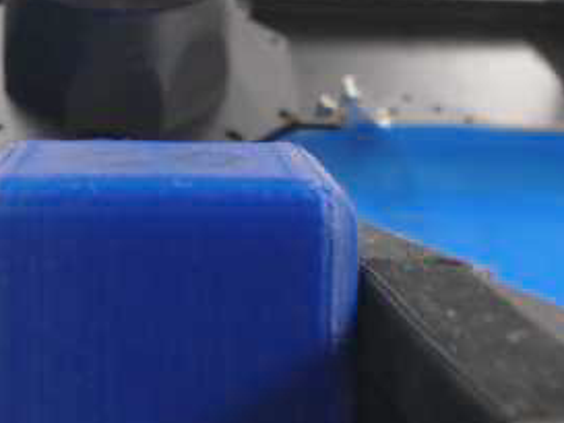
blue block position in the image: column 147, row 353
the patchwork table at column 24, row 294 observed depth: Not in the image.
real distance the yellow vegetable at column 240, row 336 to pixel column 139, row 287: Yellow vegetable not found.
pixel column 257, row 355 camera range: 13.7 centimeters.
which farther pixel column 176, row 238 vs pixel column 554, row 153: Pixel column 554, row 153.
